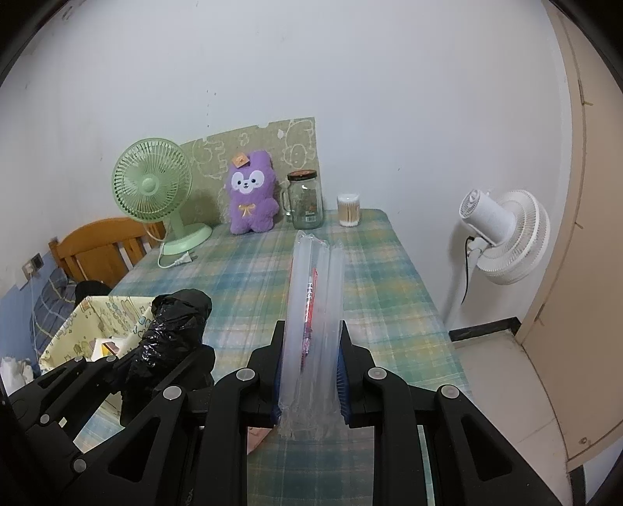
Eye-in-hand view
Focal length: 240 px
| the spot at pixel x=273, y=394 distance to camera | 71 mm |
| est. distance the spot at pixel x=444, y=214 to the spot at pixel x=185, y=181 | 756 mm |
| the spot at pixel x=185, y=181-the spot at pixel x=444, y=214 closer to camera | the spot at pixel x=185, y=181 |
| the spot at pixel x=273, y=394 to the spot at pixel x=429, y=323 dist | 288 mm |
| deeper of the spot at pixel x=429, y=323 and the spot at pixel x=362, y=105 | the spot at pixel x=362, y=105 |
| distance between the spot at pixel x=191, y=127 and the spot at pixel x=476, y=94 | 864 mm |
| depth reading for the spot at pixel x=191, y=127 | 551 mm |
